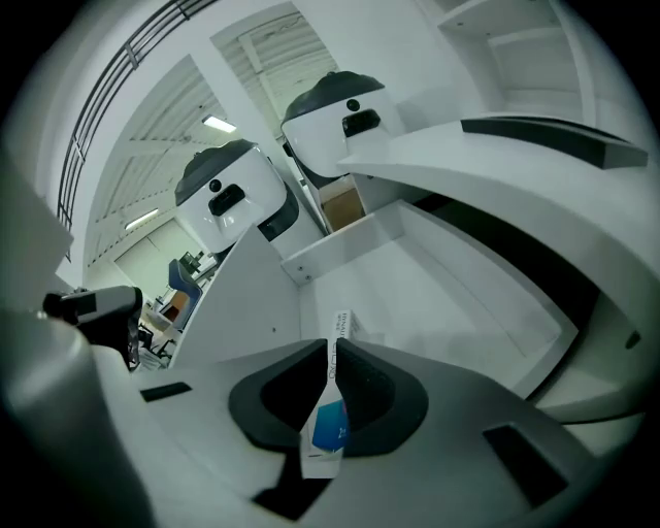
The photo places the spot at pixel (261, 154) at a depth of 59.6 cm.
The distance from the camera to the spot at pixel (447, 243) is 19.3 cm.
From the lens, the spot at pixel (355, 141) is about 51.5 cm away.
